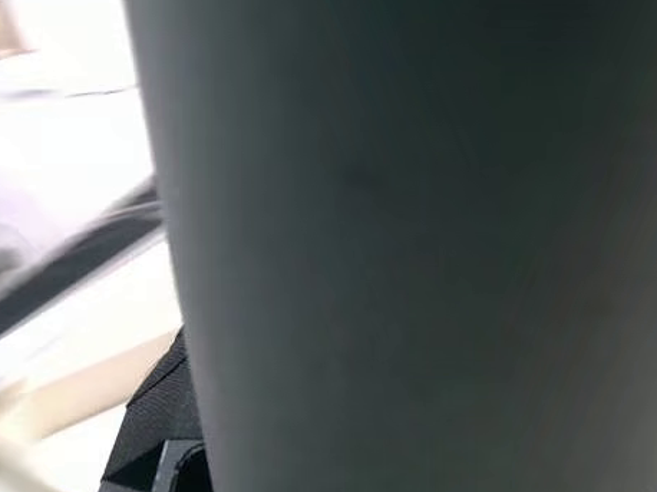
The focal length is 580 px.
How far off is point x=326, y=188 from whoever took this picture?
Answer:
about 44 mm
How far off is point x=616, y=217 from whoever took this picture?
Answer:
about 44 mm
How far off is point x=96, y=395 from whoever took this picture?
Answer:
about 339 mm
